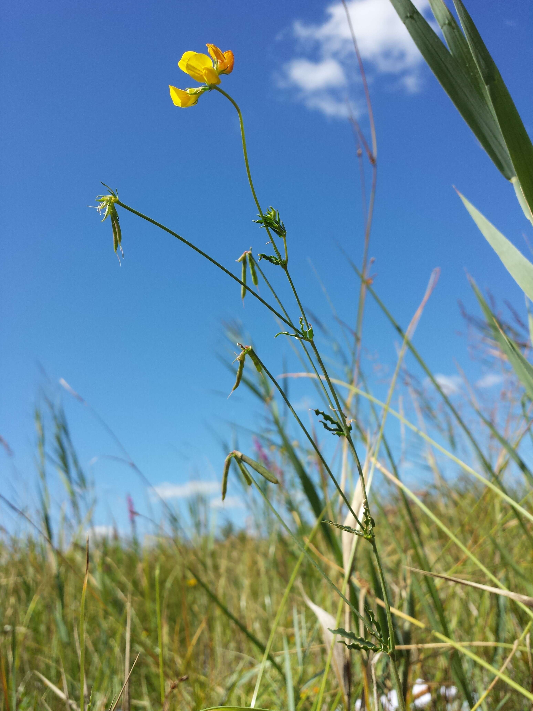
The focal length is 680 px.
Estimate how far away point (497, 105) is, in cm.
30.2
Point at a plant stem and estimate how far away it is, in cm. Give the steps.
Position in the image: (209, 259)
Endpoints: (118, 200), (298, 329)
Apparent span = sqrt((298 - 118)**2 + (329 - 200)**2) = 221 px
Actual span ~ 8.8 cm
Depth = focal length * actual span / apparent span = 680 * 8.8 / 221 = 27.1 cm
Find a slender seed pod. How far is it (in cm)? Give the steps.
Position in the image: (226, 473)
Endpoints: (222, 500), (229, 452)
Apparent span = sqrt((229 - 222)**2 + (500 - 452)**2) = 49 px
Actual span ~ 2.2 cm
Depth = focal length * actual span / apparent span = 680 * 2.2 / 49 = 30.5 cm
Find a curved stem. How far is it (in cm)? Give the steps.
Position in the image: (258, 203)
Endpoints: (215, 86), (307, 327)
Apparent span = sqrt((307 - 215)**2 + (327 - 86)**2) = 258 px
Actual span ~ 10.5 cm
Depth = focal length * actual span / apparent span = 680 * 10.5 / 258 = 27.7 cm
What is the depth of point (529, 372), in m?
0.35
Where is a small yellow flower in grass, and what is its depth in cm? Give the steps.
Position in the image: (202, 73)
Endpoints: (173, 102), (228, 50)
Apparent span = sqrt((228 - 173)**2 + (102 - 50)**2) = 76 px
Actual span ~ 3.3 cm
Depth = focal length * actual span / apparent span = 680 * 3.3 / 76 = 29.5 cm
